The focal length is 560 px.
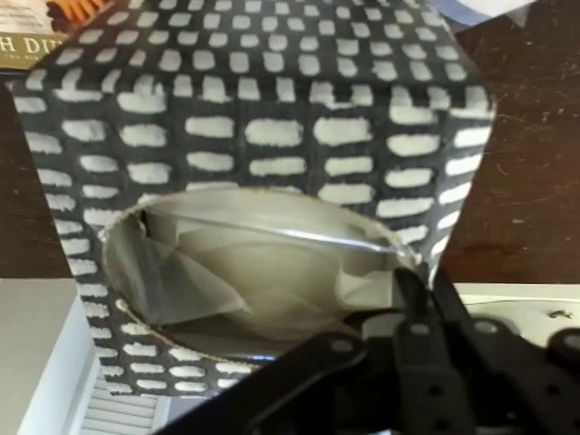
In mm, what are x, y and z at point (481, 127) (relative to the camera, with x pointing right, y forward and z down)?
(45, 130, -21)

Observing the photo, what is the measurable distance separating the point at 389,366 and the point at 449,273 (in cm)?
47.0

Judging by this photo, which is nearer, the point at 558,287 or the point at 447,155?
the point at 447,155

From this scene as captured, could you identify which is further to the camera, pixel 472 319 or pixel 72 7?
pixel 72 7

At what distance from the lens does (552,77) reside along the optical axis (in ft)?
1.398

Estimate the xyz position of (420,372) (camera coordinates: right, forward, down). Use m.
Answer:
(0.024, 0.101, 0.028)

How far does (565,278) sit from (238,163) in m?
0.536

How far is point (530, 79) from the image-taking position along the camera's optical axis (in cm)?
42.9

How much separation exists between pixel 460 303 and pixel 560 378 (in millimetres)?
44

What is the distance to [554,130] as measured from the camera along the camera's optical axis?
1.497 ft

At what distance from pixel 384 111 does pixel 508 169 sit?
1.297 feet

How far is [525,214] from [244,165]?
447 mm

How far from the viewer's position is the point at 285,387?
0.105 metres

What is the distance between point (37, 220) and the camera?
531mm

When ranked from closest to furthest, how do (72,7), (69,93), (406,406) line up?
(406,406), (69,93), (72,7)

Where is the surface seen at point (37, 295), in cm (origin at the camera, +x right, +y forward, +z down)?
(-64.3, 146.5, 20.1)

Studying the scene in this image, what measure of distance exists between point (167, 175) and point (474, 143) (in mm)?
74

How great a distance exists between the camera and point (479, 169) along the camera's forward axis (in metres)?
0.483

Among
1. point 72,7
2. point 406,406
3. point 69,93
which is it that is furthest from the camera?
point 72,7

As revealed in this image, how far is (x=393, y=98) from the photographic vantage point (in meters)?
0.126

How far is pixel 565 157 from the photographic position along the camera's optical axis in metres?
0.475

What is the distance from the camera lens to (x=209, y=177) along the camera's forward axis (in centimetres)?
13.6
